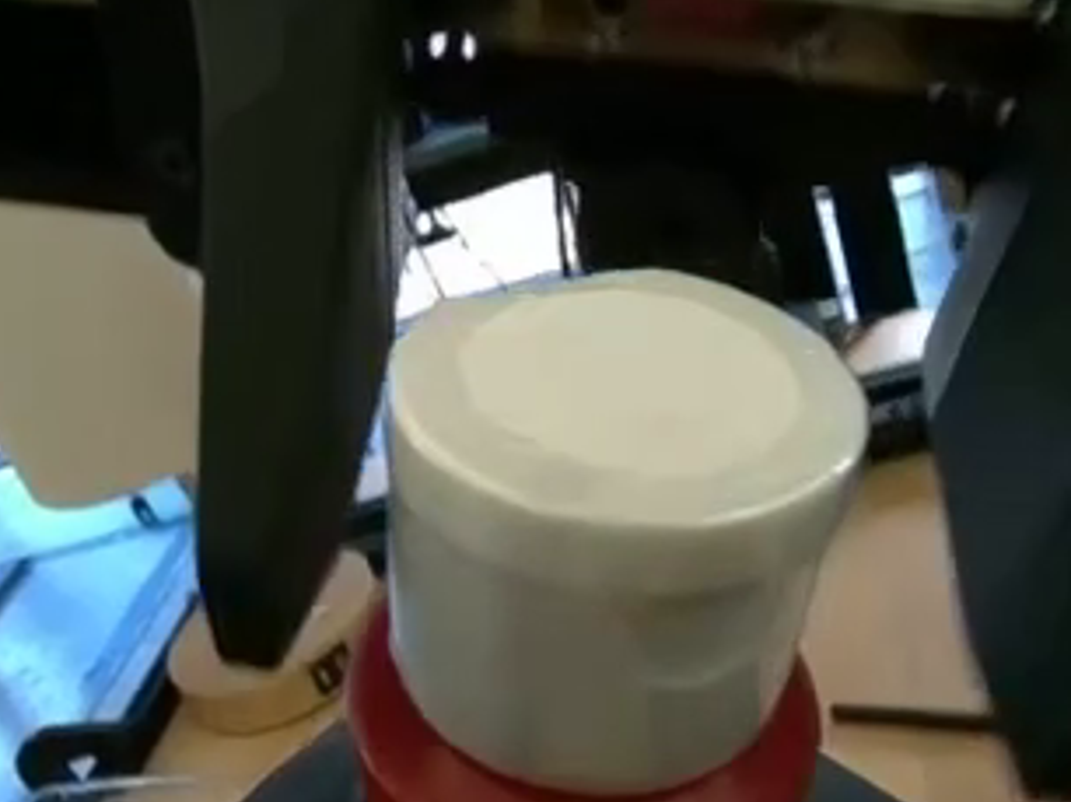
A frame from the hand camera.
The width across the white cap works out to 2.3cm.
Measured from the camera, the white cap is 6.2cm away.
